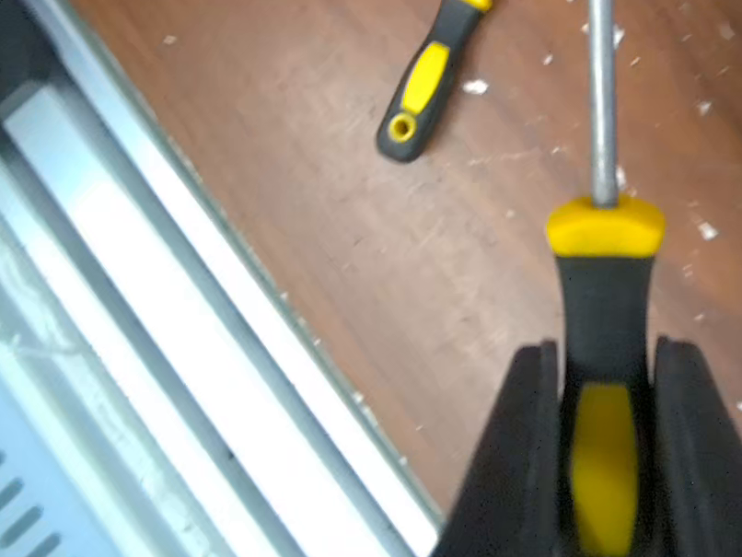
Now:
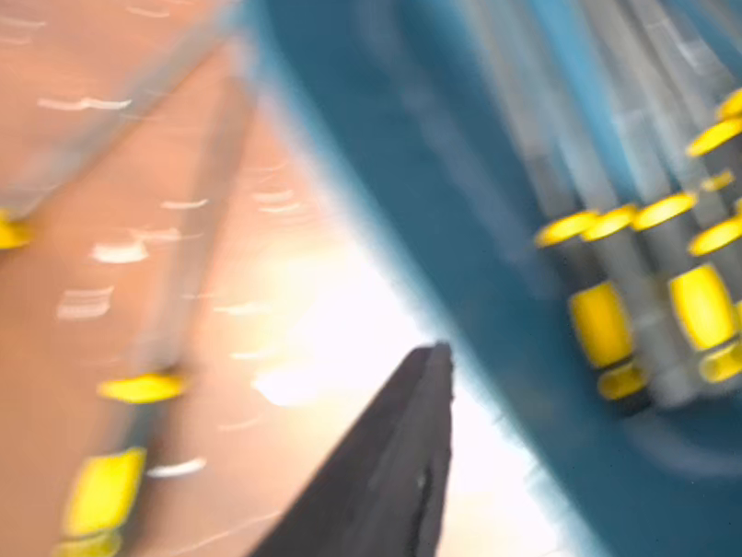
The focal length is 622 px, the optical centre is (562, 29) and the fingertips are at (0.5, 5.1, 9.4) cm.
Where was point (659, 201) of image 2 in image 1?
out of view
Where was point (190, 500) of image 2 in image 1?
[489, 114]
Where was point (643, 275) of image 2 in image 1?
out of view
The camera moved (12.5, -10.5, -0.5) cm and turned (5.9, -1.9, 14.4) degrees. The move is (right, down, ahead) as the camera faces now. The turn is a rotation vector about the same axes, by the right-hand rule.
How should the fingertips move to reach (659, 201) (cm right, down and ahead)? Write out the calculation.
Same point in image 1: out of view, so can't triangulate
Depth ≈ 21.8 cm
Right of the camera ≈ 3.4 cm
Down from the camera ≈ 5.6 cm
Offset = (right, down, depth) - fingertips = (3.4, 5.6, 21.8) - (0.5, 5.1, 9.4) = (2.9, 0.5, 12.4) cm
Between the fingers? no
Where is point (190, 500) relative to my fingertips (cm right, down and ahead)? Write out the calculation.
Same point in image 1: (489, 114)
Lens distortion: small
Corrected for the turn = (489, 114) rotated by (-5.9, 1.9, -14.4) degrees = (540, 193)
Shift in x = 540 - 190 = 350 px
Pixels from centre = 540 - 562 = -22 px
Depth = (focal length × move right - pixels from centre × move ahead) / shift = (622 × 12.5 - (-22) × (-0.5)) / 350 = (7775 - 11) / 350 = 7764 / 350 = 22.2 cm
Right of the camera ≈ -13.4 cm
Down from the camera ≈ 15.8 cm
Offset = (right, down, depth) - fingertips = (-13.4, 15.8, 22.2) - (0.5, 5.1, 9.4) = (-13.9, 10.7, 12.8) cm
Between the fingers? no
